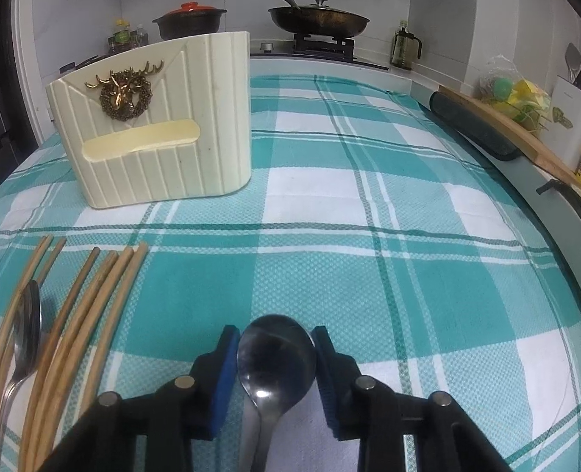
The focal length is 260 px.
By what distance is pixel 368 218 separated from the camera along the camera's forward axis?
191 mm

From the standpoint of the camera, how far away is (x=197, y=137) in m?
0.161

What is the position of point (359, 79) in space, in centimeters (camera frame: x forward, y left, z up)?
(53.3, -17.0, 38.0)

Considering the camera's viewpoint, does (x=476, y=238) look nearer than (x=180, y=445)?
No

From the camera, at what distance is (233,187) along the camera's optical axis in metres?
0.200

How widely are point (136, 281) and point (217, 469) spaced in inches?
4.57

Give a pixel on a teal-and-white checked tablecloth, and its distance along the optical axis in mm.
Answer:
[363, 234], 179 mm

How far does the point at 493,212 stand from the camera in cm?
22.4

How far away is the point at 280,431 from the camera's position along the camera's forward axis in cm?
8.8

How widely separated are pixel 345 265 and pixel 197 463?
0.444 feet

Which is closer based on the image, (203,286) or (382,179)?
(203,286)

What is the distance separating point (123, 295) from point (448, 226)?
0.248 meters

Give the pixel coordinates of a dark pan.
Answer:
(319, 20)

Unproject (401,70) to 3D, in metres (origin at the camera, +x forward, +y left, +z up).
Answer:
(0.707, -0.384, 0.576)

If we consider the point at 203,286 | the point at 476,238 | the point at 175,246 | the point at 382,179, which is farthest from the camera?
the point at 382,179

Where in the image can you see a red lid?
(189, 6)

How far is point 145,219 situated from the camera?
0.178m

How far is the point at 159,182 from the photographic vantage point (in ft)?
0.592

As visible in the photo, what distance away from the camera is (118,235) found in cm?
16.4

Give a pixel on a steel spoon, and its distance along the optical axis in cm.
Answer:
[276,356], 9.6 cm

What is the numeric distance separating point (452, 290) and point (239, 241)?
14.7 cm
